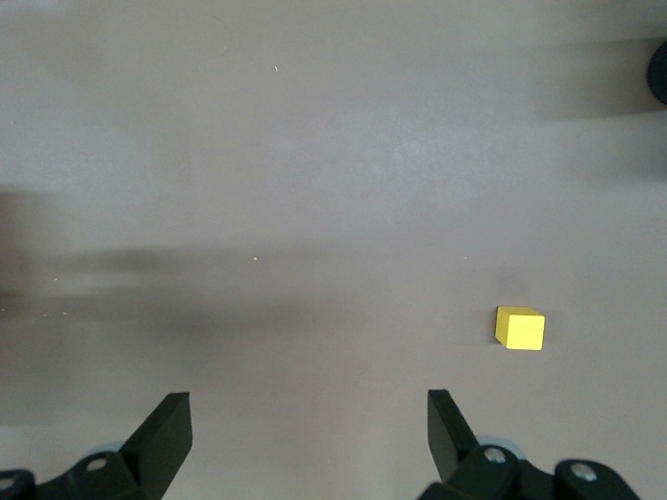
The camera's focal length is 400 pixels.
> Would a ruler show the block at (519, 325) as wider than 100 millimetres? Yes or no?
No
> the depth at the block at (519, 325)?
55.9 centimetres.
